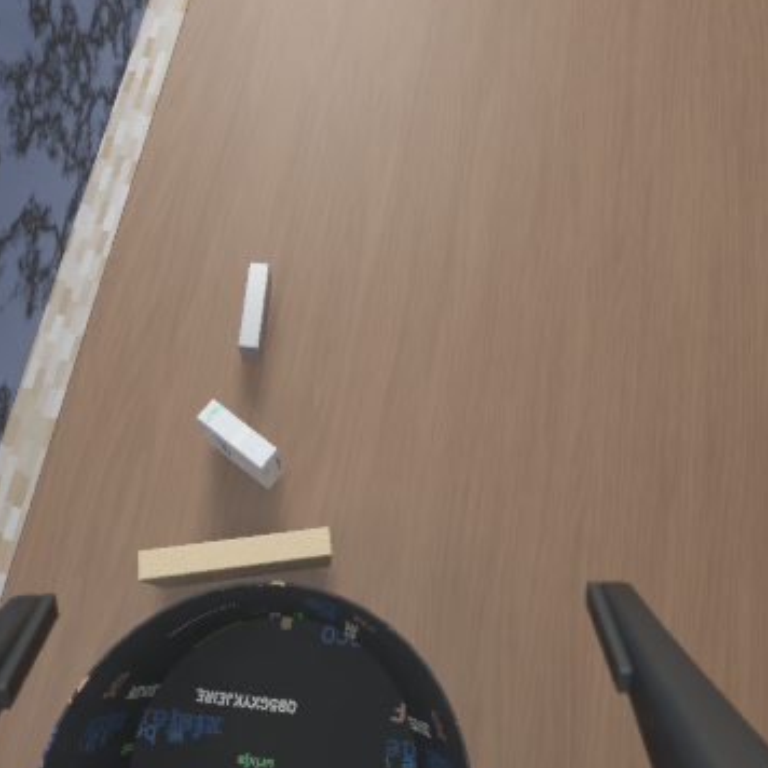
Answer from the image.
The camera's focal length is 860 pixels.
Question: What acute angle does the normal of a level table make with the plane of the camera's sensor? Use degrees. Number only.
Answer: 73

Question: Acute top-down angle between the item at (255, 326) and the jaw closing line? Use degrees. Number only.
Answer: 85

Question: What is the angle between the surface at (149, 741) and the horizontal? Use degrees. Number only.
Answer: 1

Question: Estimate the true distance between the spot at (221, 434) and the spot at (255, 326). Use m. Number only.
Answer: 0.102

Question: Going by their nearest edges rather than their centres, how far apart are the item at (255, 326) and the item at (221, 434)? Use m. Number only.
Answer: 0.052

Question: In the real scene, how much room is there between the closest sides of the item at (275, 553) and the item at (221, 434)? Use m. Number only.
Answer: 0.042

